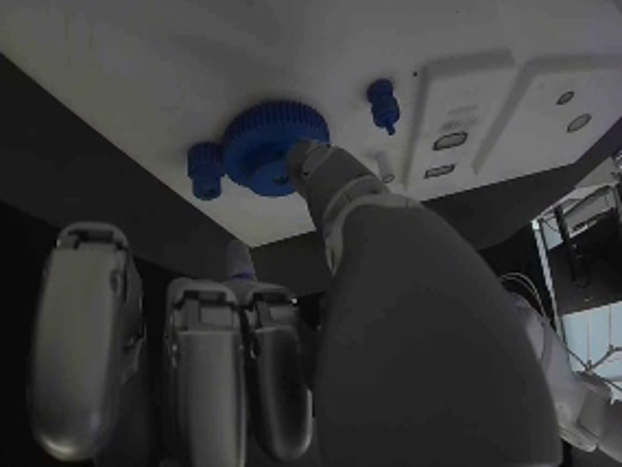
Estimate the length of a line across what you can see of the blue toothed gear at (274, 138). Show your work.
Physical span ~ 4.8 cm
Endpoints: (242, 184), (299, 104)
Span in pixels = sqrt((299 - 242)**2 + (184 - 104)**2) = 98 px
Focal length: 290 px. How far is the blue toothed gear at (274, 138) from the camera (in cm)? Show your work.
Depth = focal length * physical span / span in pixels = 290 * 4.8 / 98 = 14.2 cm
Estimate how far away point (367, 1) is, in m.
0.093
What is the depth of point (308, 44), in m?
0.108
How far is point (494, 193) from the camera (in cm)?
30.6
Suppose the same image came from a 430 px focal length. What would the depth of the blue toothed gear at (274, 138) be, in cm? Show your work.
Depth = focal length * physical span / span in pixels = 430 * 4.8 / 98 = 21.1 cm
